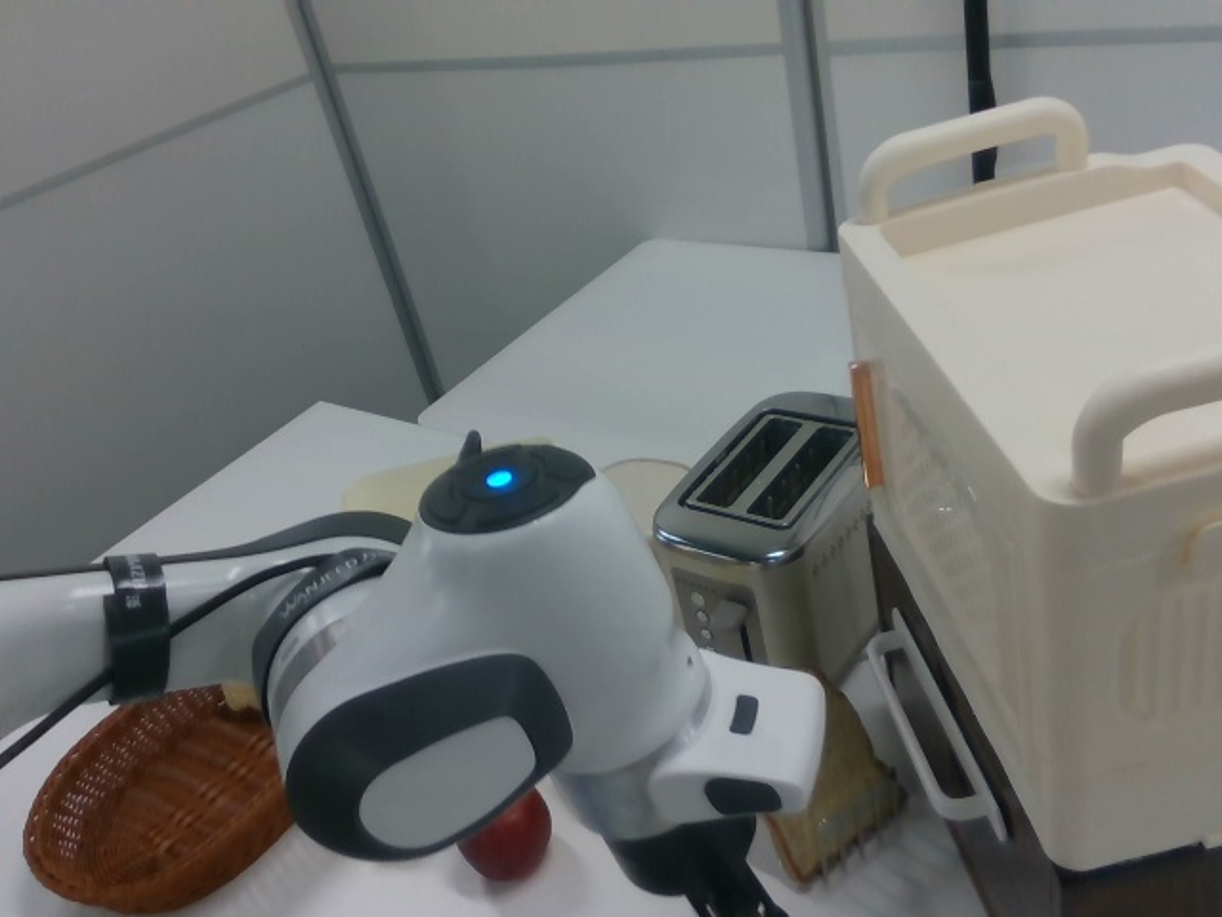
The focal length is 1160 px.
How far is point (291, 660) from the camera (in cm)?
48.0
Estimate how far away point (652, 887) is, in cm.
55.7
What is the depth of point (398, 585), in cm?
45.4
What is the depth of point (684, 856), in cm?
53.9
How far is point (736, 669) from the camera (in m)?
0.536
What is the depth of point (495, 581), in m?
0.439
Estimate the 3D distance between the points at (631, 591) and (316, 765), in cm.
13.8
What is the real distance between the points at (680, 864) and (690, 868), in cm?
0.5
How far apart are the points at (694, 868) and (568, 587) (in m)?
0.181
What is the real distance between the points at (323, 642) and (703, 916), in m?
0.248
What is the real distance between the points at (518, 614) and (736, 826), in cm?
18.3
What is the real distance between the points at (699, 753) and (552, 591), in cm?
11.2
